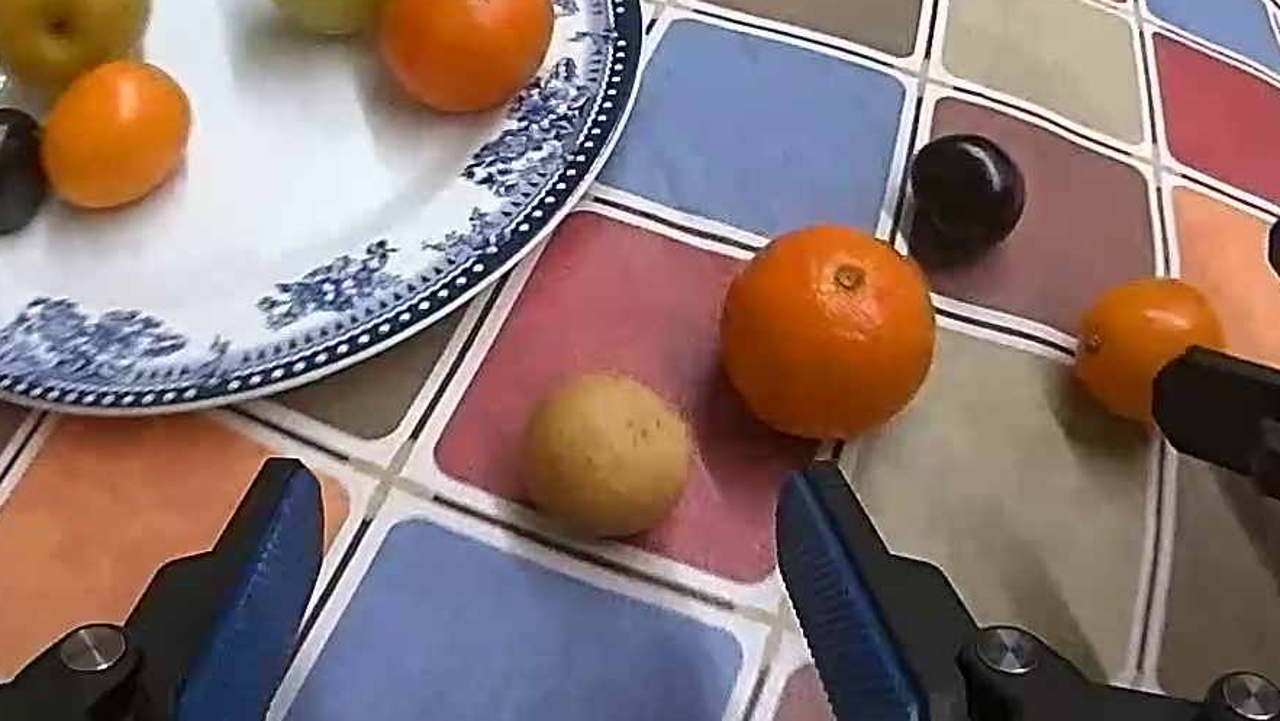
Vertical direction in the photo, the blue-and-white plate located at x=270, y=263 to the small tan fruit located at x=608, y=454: down.
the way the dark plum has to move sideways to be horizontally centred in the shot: left.
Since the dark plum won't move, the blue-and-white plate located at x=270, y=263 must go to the right in the image to meet it.
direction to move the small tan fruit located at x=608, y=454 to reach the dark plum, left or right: right
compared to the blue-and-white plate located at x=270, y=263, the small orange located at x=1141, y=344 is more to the right in this shot.
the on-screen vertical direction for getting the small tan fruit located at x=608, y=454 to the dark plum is up
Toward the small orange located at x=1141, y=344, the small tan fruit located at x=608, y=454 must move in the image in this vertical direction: up.
